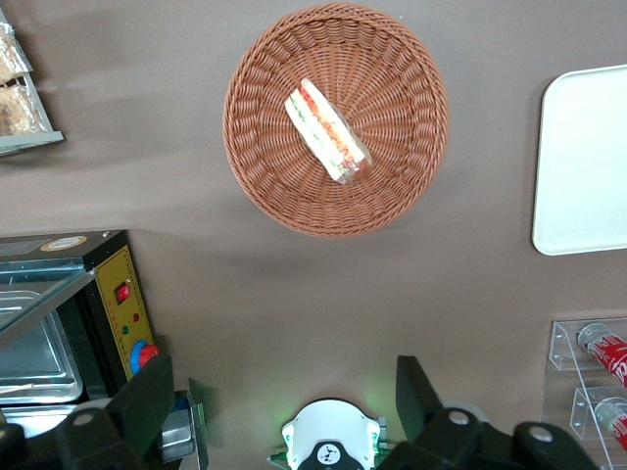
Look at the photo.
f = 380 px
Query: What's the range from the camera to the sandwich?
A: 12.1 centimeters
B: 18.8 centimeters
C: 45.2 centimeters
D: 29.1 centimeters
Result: C
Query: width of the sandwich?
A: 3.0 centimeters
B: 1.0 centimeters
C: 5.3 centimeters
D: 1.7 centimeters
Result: C
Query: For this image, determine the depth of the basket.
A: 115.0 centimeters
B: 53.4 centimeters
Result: B
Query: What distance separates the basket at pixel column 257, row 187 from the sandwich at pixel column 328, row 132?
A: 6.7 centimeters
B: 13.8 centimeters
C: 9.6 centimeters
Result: B
